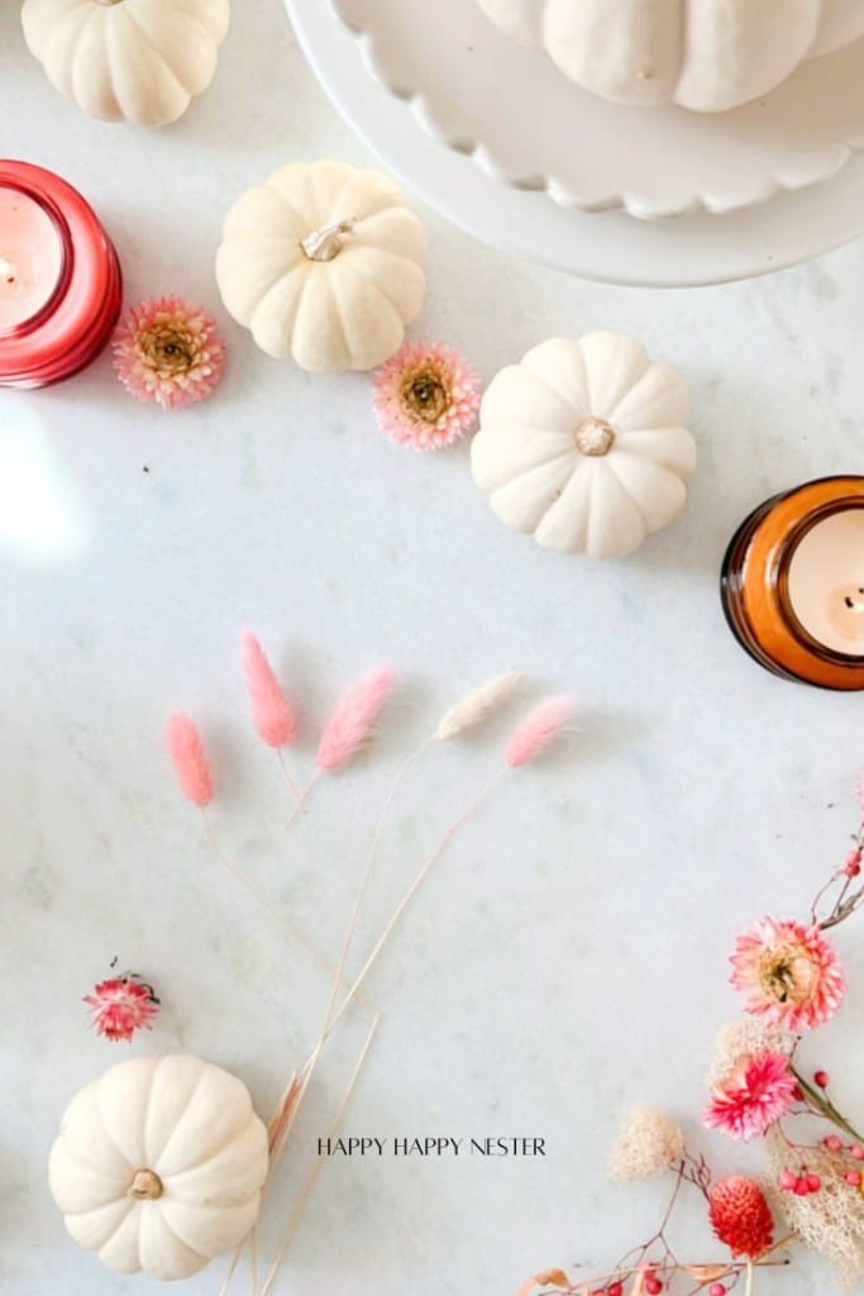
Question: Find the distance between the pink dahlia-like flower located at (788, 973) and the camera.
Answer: 704 millimeters

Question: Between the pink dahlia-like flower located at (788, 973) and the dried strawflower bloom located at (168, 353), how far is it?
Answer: 308 millimeters

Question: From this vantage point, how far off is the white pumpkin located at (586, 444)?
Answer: 683 millimeters

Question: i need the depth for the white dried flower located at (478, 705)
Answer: 725 millimeters

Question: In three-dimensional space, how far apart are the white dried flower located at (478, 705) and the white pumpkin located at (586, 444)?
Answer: 105 millimeters

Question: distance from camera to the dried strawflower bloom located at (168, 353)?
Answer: 715 millimeters

